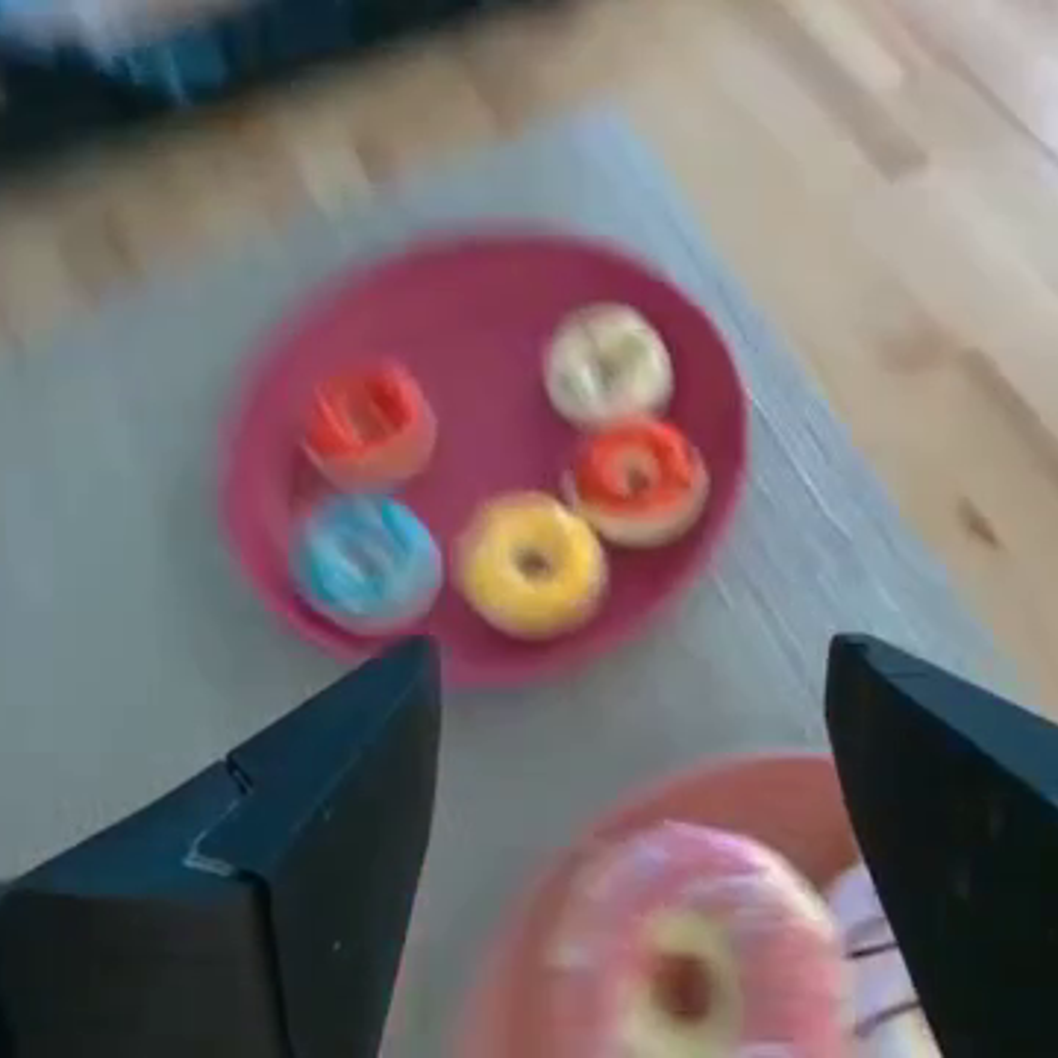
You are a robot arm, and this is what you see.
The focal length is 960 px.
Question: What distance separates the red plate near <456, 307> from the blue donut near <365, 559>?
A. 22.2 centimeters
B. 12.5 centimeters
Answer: B. 12.5 centimeters

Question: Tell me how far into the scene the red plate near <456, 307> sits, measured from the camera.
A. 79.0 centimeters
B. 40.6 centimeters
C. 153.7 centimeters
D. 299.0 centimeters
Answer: B. 40.6 centimeters

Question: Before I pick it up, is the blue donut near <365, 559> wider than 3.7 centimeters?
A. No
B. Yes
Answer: B. Yes

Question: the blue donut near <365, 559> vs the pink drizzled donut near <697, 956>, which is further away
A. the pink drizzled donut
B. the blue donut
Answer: B. the blue donut

